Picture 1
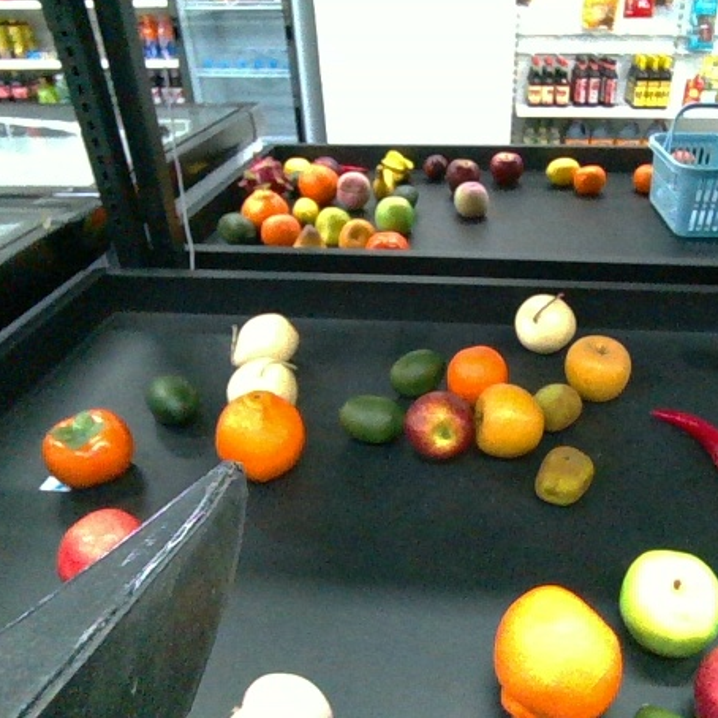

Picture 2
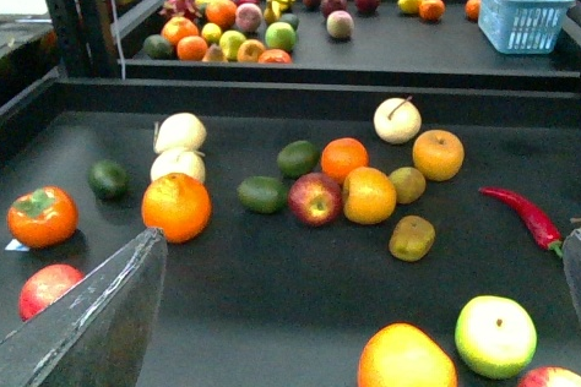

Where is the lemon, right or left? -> Right
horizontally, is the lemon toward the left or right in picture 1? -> Right
